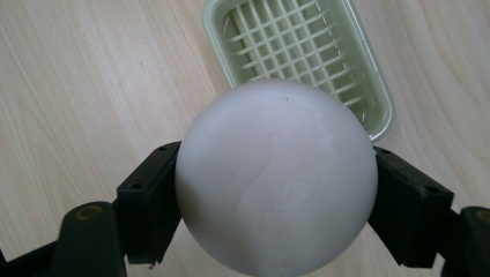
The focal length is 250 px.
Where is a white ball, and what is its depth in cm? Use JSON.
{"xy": [276, 171], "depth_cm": 6.9}
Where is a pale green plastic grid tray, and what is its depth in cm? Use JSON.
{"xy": [292, 39], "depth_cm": 16.2}
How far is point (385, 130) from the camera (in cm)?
14.8
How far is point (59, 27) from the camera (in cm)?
18.8
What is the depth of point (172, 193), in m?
0.082
